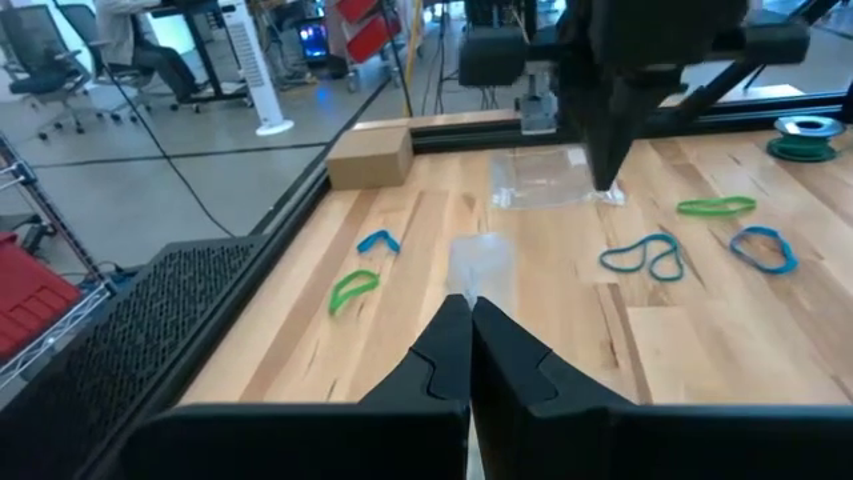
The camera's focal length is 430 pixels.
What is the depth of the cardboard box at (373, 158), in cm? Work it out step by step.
True size ≈ 12.3 cm
Edge pixels: (326, 162), (411, 155)
Size in pixels = √((411 - 326)² + (162 - 155)²) = 85 px
Depth = focal length × true size / size in pixels = 430 × 12.3 / 85 = 62.2 cm
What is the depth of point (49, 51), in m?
3.54
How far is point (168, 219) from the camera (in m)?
2.39
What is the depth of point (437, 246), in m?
0.48
